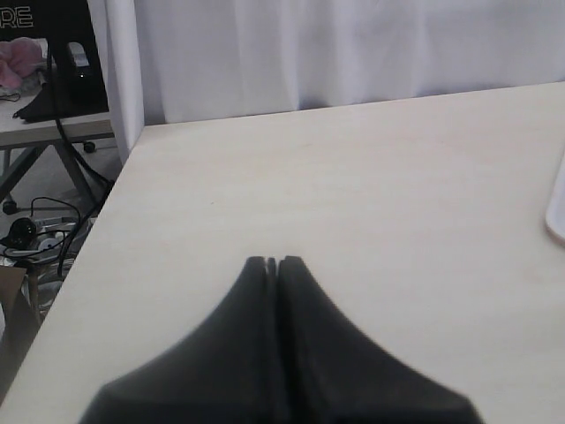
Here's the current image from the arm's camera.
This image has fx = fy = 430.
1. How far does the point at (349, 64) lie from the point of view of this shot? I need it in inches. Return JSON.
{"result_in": 25.2}
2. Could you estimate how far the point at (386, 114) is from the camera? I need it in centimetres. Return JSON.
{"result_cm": 62.9}
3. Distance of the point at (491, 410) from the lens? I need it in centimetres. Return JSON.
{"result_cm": 25.8}
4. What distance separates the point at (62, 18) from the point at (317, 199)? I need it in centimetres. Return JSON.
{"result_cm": 55.8}
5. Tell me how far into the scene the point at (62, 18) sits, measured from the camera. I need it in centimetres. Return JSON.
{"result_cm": 72.6}
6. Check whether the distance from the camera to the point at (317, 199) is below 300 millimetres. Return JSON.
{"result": false}
